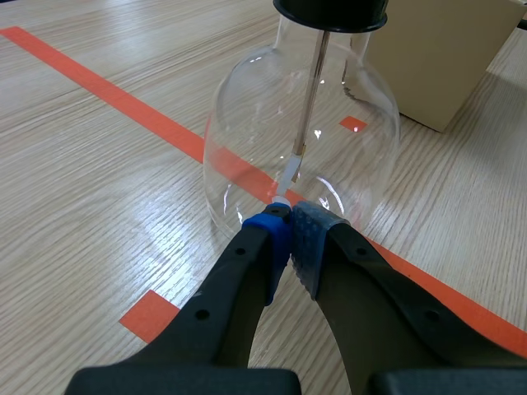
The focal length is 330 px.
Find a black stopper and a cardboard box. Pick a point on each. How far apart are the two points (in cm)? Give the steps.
Black stopper: at (332, 16), depth: about 10.0 cm
Cardboard box: at (434, 49), depth: about 24.3 cm
Offset in the image plane: about 12.2 cm
Depth offset = 24.3 - 10.0 = 14.3 cm
Total distance = sqrt(offset in the image plane^2 + depth offset^2) = sqrt(12.2^2 + 14.3^2) = 18.8 cm
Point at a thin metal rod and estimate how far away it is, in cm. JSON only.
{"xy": [323, 39], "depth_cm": 10.6}
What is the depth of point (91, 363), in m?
0.135
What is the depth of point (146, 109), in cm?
25.2
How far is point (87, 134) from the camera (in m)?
0.225
